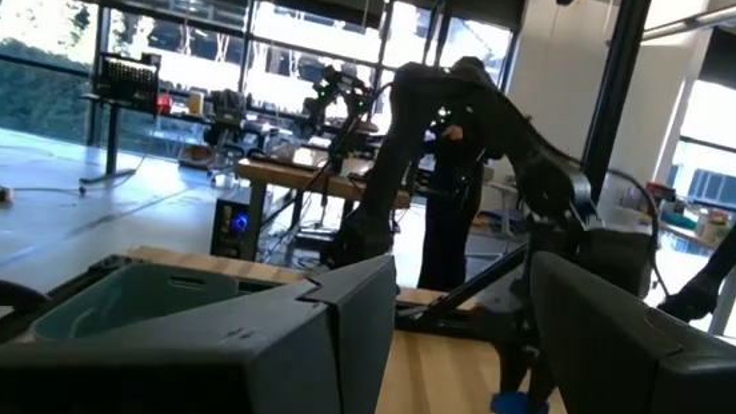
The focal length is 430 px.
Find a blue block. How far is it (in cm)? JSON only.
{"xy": [507, 401], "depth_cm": 49.0}
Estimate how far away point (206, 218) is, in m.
3.49
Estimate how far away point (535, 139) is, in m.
0.49
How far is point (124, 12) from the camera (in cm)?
398.0
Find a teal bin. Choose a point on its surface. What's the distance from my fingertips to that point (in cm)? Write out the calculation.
Where the fingertips would meet: at (464, 273), depth ≈ 11.0 cm
Teal bin: at (148, 291), depth ≈ 57.8 cm
Ahead = object depth - fingertip depth = 57.8 - 11.0 = 46.8 cm
Right of the fingertips ≈ -38.3 cm
Down from the fingertips ≈ 10.8 cm
Distance = √(ahead² + right² + down²) = √(46.8² + (-38.3)² + 10.8²) = 61.4 cm
